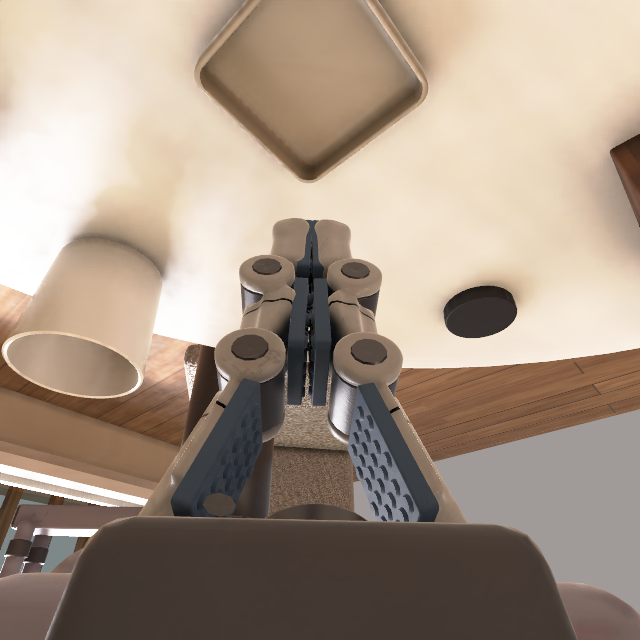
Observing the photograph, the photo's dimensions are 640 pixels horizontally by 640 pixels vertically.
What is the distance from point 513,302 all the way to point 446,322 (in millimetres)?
57

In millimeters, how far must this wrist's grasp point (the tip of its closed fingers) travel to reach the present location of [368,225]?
197

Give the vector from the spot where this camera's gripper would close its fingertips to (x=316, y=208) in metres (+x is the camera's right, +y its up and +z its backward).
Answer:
(0.001, 0.064, -0.173)

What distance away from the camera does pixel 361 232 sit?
0.330 m

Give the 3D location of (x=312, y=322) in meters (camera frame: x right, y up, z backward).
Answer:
(-0.002, -0.001, -0.108)

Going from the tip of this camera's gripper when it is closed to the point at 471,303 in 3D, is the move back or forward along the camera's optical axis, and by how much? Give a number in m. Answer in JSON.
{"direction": "forward", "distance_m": 0.235}

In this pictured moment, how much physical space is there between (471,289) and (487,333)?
56 mm

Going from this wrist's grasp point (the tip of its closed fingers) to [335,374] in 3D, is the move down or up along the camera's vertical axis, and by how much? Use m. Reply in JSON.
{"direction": "down", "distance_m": 0.025}

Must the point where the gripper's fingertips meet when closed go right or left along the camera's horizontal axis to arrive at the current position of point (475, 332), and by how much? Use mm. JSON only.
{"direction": "right", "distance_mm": 145}

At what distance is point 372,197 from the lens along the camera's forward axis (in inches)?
11.99

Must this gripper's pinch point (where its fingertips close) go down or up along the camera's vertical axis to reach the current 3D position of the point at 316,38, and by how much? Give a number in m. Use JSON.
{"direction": "up", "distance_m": 0.127}

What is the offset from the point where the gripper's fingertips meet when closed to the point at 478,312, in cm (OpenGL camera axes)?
(13.9, -0.7, -24.5)

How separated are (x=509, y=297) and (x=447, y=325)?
0.056 meters

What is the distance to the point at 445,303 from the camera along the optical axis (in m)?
0.395

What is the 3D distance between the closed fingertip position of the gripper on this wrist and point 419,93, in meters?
0.152

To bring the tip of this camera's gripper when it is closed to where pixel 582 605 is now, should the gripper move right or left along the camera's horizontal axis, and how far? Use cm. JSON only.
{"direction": "right", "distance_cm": 3.1}

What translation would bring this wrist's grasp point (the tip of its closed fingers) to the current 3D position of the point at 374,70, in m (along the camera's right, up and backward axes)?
(0.032, 0.118, -0.096)

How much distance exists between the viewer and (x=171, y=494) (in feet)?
0.240

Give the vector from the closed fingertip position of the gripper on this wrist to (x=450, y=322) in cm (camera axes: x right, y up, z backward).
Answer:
(11.8, -1.6, -25.6)

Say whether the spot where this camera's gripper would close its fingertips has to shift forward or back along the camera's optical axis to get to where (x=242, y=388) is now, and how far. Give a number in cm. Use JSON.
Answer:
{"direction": "back", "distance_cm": 5.2}
